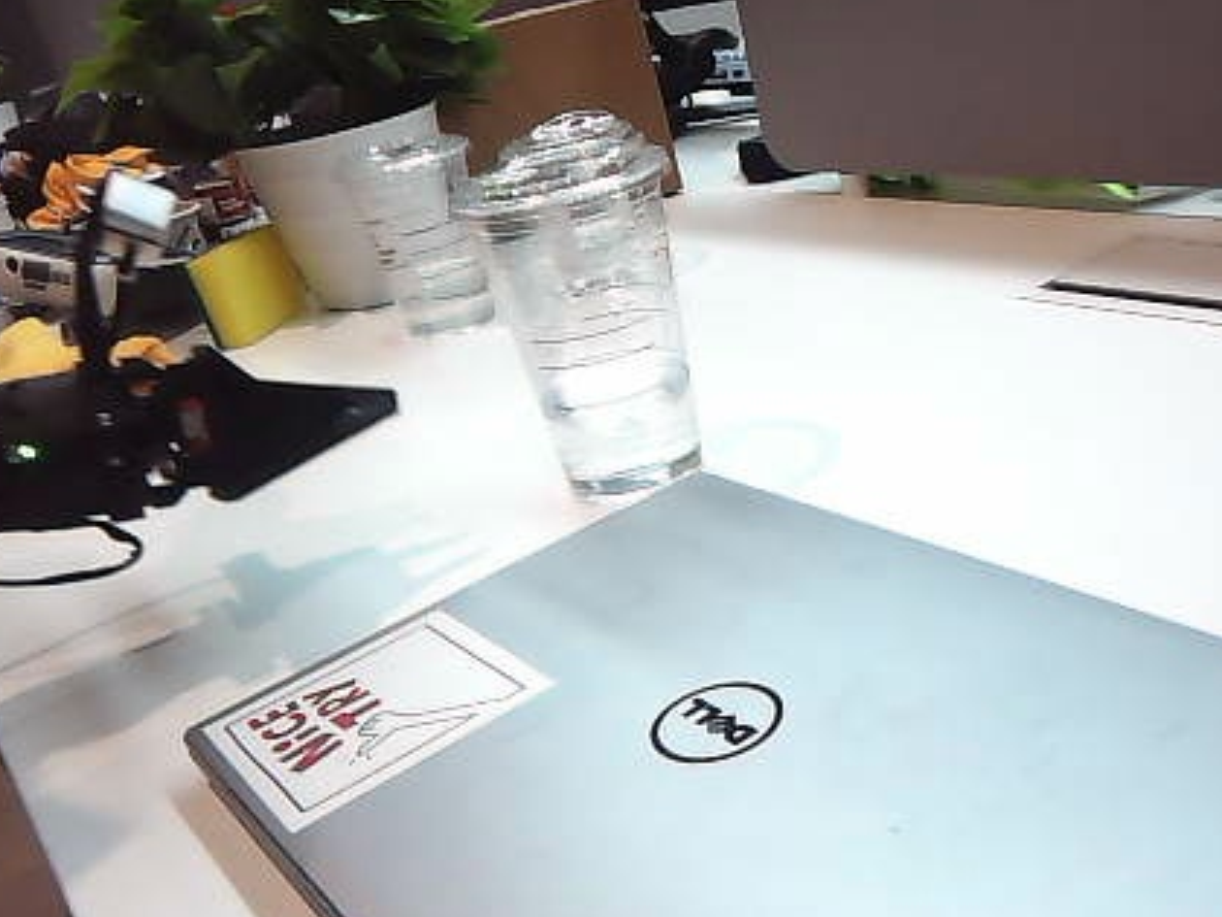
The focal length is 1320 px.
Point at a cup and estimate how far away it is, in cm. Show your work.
Pixel: (562, 219)
Edges: (516, 334), (671, 276)
Apparent size = √((671 − 516)² + (334 − 276)²) = 165 px
True size ≈ 7.2 cm
Depth = focal length × true size / apparent size = 1320 × 7.2 / 165 = 57.6 cm
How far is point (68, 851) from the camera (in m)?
0.440
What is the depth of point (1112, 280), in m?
0.742
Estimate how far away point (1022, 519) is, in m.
0.512
